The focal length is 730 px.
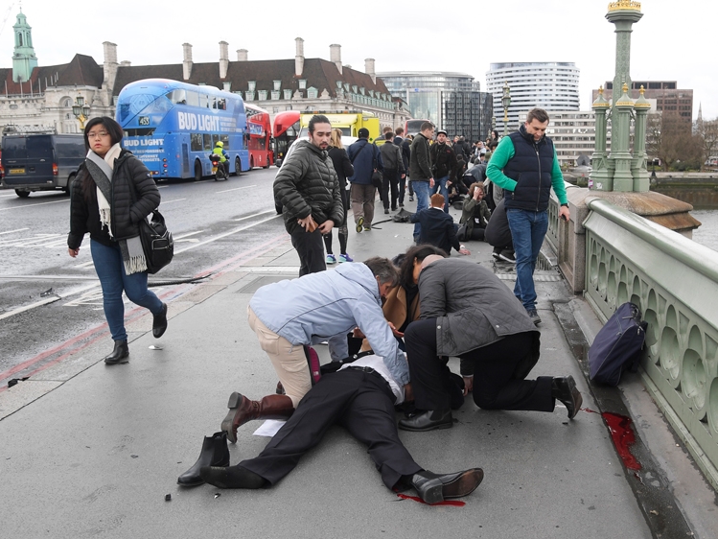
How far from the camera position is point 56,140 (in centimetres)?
2450

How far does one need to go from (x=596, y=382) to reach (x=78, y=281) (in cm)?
702

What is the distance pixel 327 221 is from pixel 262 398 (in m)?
2.77

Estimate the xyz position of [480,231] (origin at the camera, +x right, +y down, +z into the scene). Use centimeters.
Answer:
(209, -65, 1241)

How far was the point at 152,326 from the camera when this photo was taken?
6411 millimetres

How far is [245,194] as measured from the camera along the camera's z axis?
80.8 feet

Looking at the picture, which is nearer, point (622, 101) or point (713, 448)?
point (713, 448)

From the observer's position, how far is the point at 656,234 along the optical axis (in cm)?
448

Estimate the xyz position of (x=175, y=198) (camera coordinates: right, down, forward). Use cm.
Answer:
(-572, -224, 2313)

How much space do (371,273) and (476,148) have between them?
2882 centimetres

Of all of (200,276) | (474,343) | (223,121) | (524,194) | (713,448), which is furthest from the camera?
(223,121)

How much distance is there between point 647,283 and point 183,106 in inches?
1114

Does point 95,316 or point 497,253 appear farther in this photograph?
point 497,253

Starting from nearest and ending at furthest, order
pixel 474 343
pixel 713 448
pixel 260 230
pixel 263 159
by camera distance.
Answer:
1. pixel 713 448
2. pixel 474 343
3. pixel 260 230
4. pixel 263 159

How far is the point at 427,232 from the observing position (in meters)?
9.18

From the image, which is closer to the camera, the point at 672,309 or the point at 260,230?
the point at 672,309

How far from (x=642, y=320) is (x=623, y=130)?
13760 millimetres

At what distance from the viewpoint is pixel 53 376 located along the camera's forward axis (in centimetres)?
537

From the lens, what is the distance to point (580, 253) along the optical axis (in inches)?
297

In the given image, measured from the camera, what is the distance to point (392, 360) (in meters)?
4.07

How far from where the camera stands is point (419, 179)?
43.6ft

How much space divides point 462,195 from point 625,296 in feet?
47.8

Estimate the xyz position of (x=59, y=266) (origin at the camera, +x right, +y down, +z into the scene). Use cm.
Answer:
(-431, -5, 1072)
